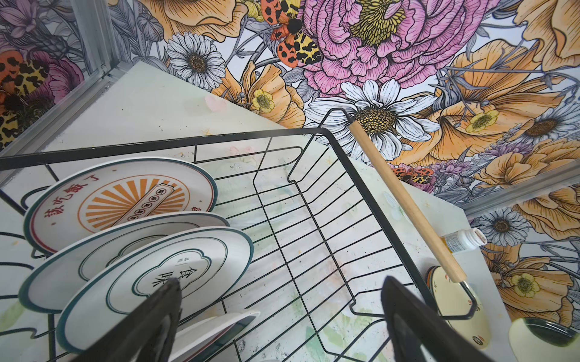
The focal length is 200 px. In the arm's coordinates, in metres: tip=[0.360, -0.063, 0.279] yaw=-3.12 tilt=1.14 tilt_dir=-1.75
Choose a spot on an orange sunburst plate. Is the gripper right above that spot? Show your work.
Orange sunburst plate: at (125, 194)
Where the gripper would land: (230, 312)
Gap right in the image ≈ -0.122 m
Gap up in the image ≈ 0.103 m
Image right, in the arm's axes = (cos(yaw), sin(yaw)) = (cos(-3.12), sin(-3.12)) = (-1.000, -0.022)
Image up, in the arm's axes = (-sin(yaw), cos(yaw)) = (0.022, -1.000)
Move = gap right · image right + gap up · image up = -0.122 · (-1.000, -0.022) + 0.103 · (0.022, -1.000) = (0.124, -0.100) m
New position = tip + move = (0.360, -0.063) + (0.124, -0.100) = (0.484, -0.163) m
Distance to move = √(0.124² + (-0.100)²) = 0.159 m
Lined up (within 0.02 m)? 0.159 ≥ 0.02, so no
